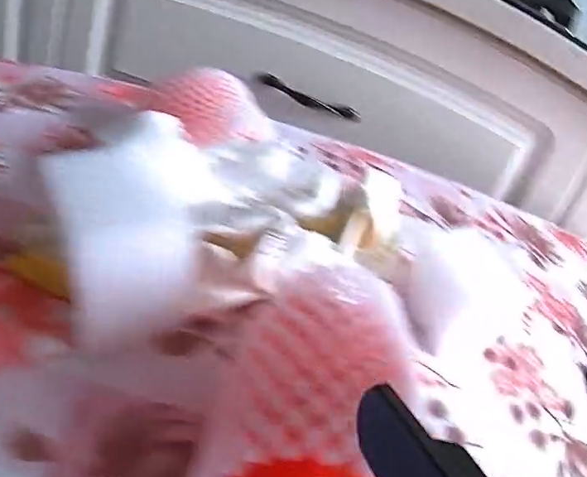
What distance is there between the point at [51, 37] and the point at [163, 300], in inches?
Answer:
24.2 inches
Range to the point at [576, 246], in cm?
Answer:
56.6 centimetres
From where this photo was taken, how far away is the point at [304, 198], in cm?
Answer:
29.3 centimetres
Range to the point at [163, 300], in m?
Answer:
0.221 metres
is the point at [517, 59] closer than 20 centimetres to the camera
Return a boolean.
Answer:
false
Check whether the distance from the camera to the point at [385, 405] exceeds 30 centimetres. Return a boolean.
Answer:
false
